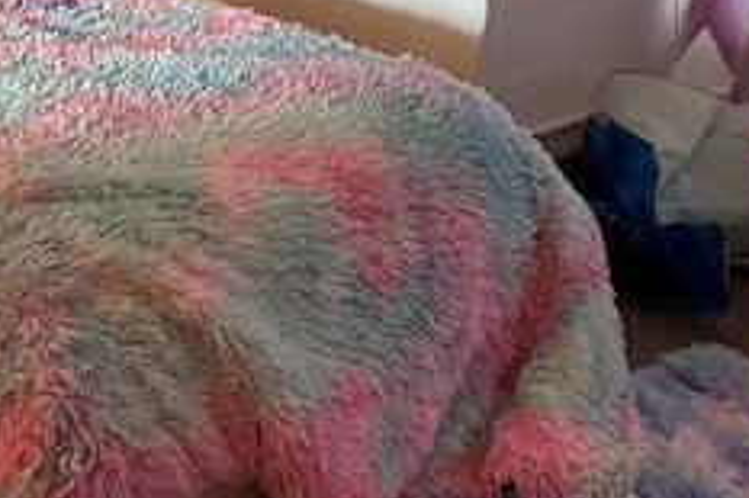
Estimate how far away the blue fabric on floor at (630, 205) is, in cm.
326.4
